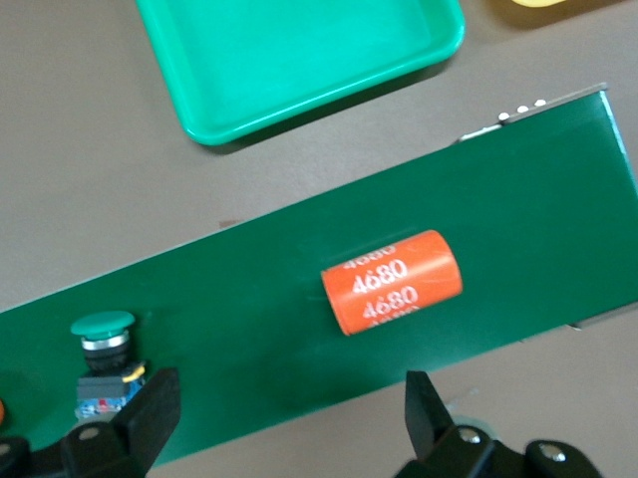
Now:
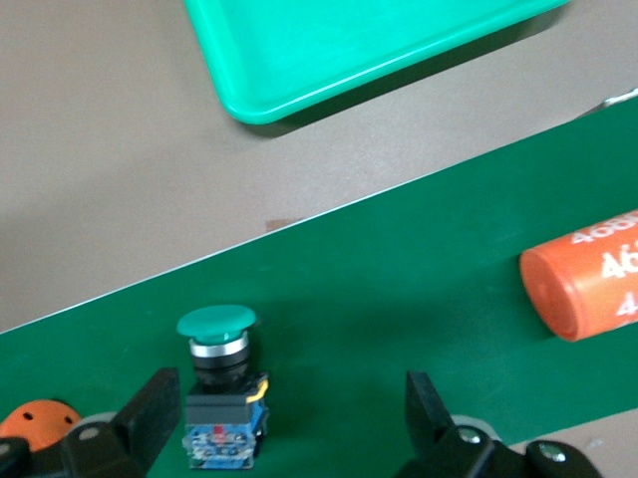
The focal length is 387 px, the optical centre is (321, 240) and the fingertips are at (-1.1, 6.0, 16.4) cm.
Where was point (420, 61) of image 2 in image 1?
[340, 98]
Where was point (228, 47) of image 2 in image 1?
[188, 81]
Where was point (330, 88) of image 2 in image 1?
[270, 117]
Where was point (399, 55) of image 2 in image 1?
[324, 92]
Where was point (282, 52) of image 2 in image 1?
[233, 86]
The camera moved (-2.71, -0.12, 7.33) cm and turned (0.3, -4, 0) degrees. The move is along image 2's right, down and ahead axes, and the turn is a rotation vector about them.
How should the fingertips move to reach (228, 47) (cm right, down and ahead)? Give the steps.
Match in image 1: (188, 81)
Lens distortion: small
Corrected for the turn = (188, 81) rotated by (-0.3, 4, 0) degrees = (218, 87)
Parallax in y = 87 − 47 = 40 px
Pixels from centre = 87 − 240 = -153 px
Depth = (focal length × move down − pixels from centre × move ahead) / parallax = (387 × (-0.12) − (-153) × 7.33) / 40 = (-46.44 − (-1121.49)) / 40 = 1075.05 / 40 = 26.9 cm
Right of the camera = (x − centre x) × depth / focal length = (228 − 321) × 26.9 / 387 = -6.5 cm
Down from the camera = (y − centre y) × depth / focal length = (47 − 240) × 26.9 / 387 = -13.4 cm
Offset = (right, down, depth) − fingertips = (-6.5, -13.4, 26.9) − (-1.1, 6.0, 16.4) = (-5.4, -19.4, 10.5) cm
If I closed now, would that point be between the fingertips? no
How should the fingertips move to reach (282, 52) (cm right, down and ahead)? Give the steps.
Match in image 1: (233, 86)
Lens distortion: small
Corrected for the turn = (233, 86) rotated by (-0.3, 4, 0) degrees = (261, 90)
Parallax in y = 90 − 52 = 38 px
Pixels from centre = 90 − 240 = -150 px
Depth = (focal length × move down − pixels from centre × move ahead) / parallax = (387 × (-0.12) − (-150) × 7.33) / 38 = (-46.44 − (-1099.5)) / 38 = 1053.06 / 38 = 27.7 cm
Right of the camera ≈ -2.8 cm
Down from the camera ≈ -13.6 cm
Offset = (right, down, depth) − fingertips = (-2.8, -13.6, 27.7) − (-1.1, 6.0, 16.4) = (-1.7, -19.6, 11.3) cm
If I closed now, would that point be between the fingertips? no
